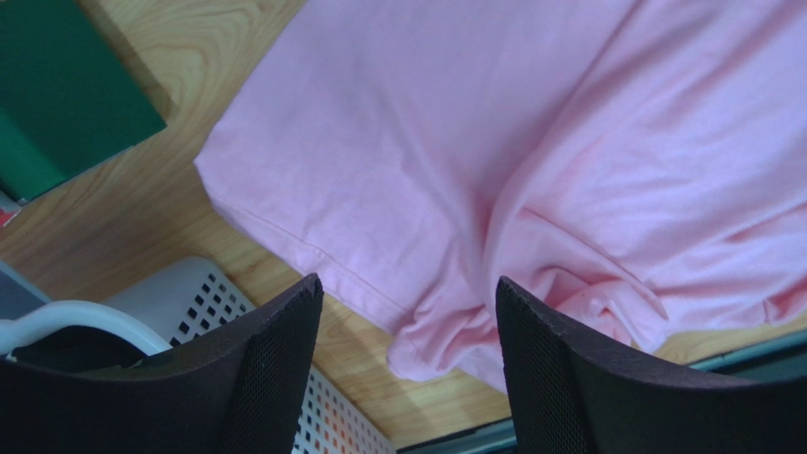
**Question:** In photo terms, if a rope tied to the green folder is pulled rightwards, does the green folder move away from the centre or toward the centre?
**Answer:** Toward the centre.

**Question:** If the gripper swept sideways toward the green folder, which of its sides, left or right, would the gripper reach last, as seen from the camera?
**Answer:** Left.

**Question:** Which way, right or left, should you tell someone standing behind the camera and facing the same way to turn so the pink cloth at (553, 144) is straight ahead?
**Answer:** Right.

